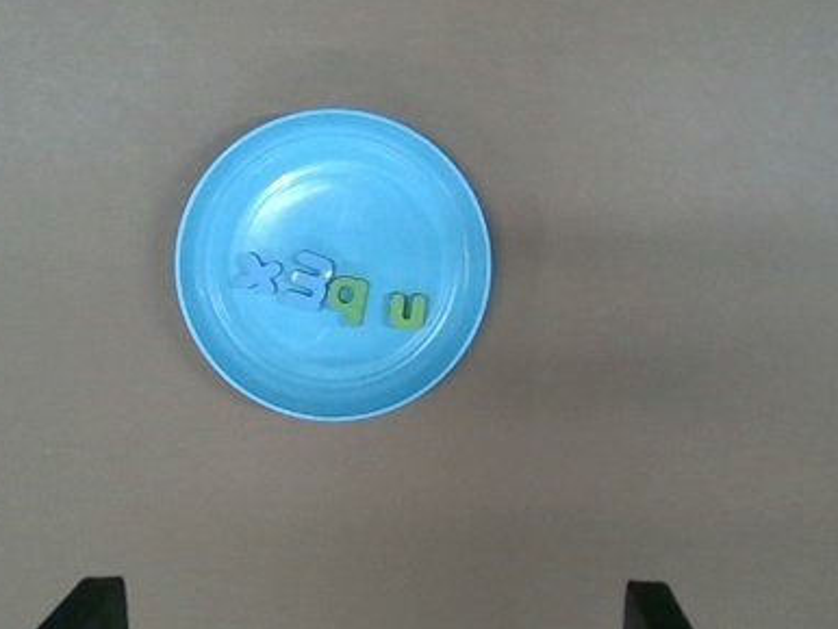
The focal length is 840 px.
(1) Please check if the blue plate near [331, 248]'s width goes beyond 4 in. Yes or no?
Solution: yes
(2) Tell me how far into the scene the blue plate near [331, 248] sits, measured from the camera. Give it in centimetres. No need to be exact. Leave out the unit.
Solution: 55
